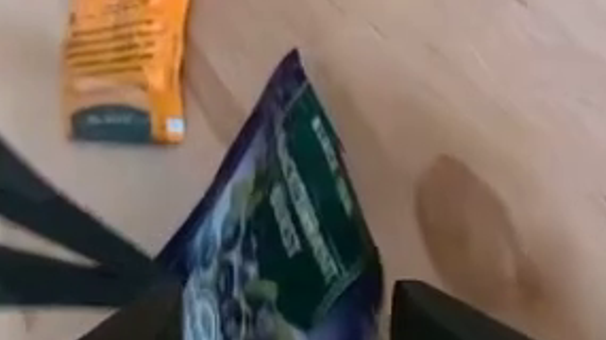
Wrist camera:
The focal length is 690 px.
> What's the distance from my viewpoint to the spot at x=585, y=196 (mm)?
108 millimetres
> What's the distance from my viewpoint to the spot at x=402, y=319 (mm)?
99 millimetres
> What's the distance from my viewpoint to the spot at x=360, y=247 (mm)?
130 millimetres
> What's the distance from my viewpoint to the spot at x=400, y=253 (mm)?
129 millimetres
> What's the distance from my viewpoint to the spot at x=320, y=71 (mm)?
146 millimetres
> What's the distance from my viewpoint to the spot at x=313, y=45 (mm)?
148 millimetres
> depth from camera for the spot at x=328, y=160
Measure in mm.
137 millimetres
